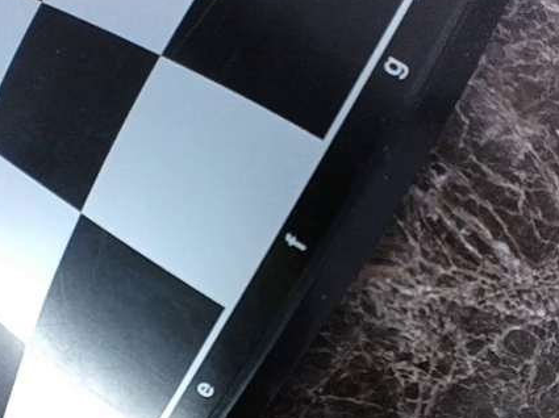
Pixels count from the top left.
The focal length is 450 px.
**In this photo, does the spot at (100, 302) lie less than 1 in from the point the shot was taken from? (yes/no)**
No.

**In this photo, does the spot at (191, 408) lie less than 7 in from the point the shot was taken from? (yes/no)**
Yes.

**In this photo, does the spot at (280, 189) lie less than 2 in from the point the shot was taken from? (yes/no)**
No.

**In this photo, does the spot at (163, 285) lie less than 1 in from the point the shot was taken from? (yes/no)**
No.

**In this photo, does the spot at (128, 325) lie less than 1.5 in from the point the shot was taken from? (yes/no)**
No.

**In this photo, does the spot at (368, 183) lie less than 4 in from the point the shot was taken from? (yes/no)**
Yes.

